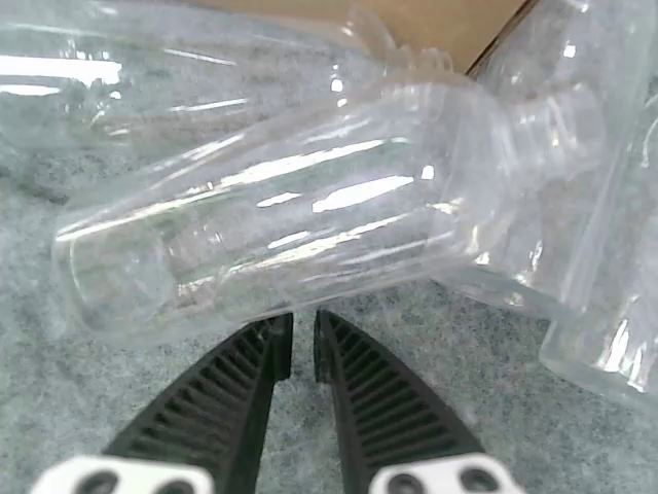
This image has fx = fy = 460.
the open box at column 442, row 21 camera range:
0.12m
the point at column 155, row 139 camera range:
0.14m
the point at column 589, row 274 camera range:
0.15m
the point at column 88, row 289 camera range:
0.13m
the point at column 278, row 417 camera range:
0.13m
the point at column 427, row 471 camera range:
0.07m
